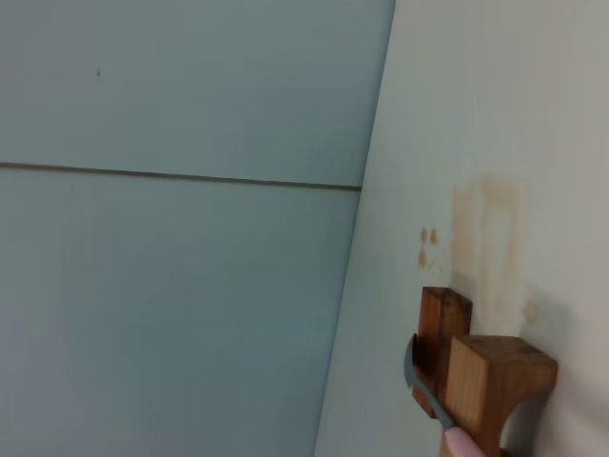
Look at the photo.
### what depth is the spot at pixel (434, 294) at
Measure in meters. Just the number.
0.315

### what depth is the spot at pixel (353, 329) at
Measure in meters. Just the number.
0.520

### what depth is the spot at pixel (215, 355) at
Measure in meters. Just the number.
0.557

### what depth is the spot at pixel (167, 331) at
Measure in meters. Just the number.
0.541

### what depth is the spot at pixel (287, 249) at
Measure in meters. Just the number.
0.540

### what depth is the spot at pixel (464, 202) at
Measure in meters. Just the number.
0.313

